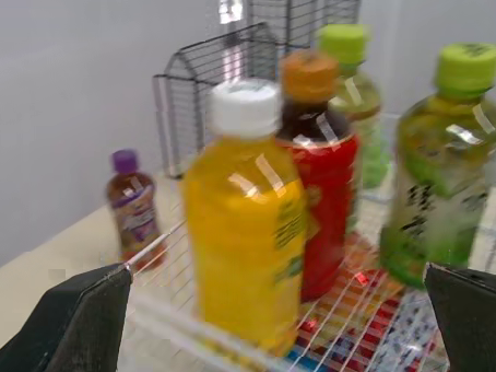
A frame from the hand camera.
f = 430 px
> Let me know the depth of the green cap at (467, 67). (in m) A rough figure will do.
~0.22 m
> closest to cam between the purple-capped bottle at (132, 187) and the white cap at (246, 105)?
the white cap
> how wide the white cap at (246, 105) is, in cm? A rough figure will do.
~3 cm
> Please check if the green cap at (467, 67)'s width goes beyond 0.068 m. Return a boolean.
false
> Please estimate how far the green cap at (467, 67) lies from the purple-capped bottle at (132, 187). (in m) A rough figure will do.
~0.38 m
